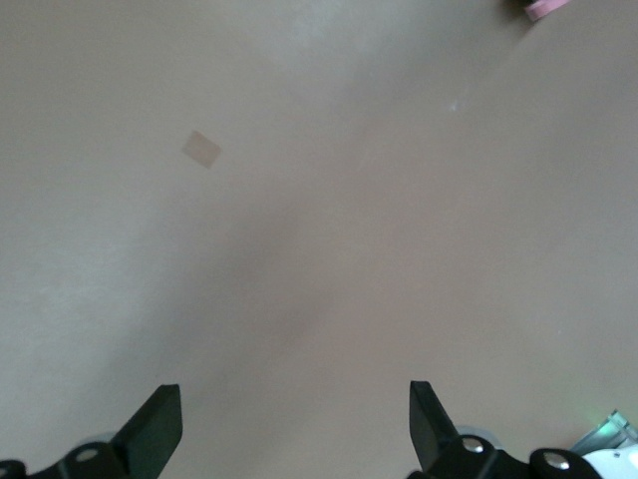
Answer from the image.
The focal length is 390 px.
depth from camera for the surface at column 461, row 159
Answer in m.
The distance from the camera to the surface at column 461, row 159 is 0.394 m.
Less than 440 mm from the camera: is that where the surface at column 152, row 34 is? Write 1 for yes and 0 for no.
1
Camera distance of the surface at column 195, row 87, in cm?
The surface at column 195, row 87 has a depth from the camera of 33.7 cm.
